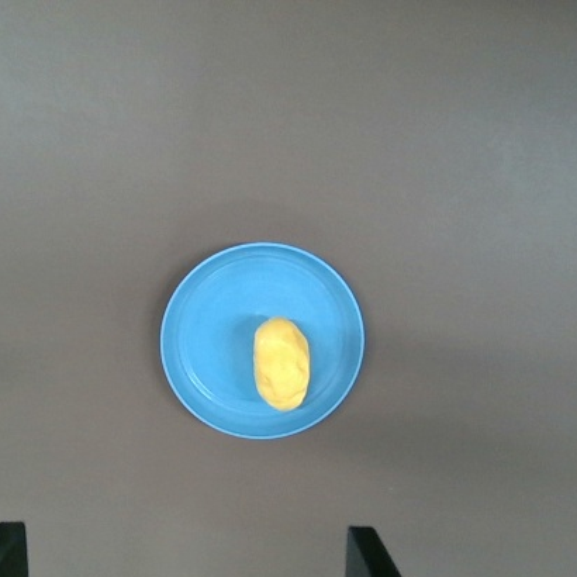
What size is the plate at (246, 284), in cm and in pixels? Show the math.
Actual size ~ 19.6 cm
Edges: (161, 340), (363, 340)
Size in the image = 363 - 161 = 202 px
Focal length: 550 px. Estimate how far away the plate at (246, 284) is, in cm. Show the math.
Depth = focal length * actual size / size in the image = 550 * 19.6 / 202 = 53.4 cm
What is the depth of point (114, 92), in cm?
49.3
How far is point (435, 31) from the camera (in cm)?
47.6
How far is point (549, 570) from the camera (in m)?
0.603
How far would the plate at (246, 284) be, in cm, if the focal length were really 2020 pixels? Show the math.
Depth = focal length * actual size / size in the image = 2020 * 19.6 / 202 = 196.0 cm
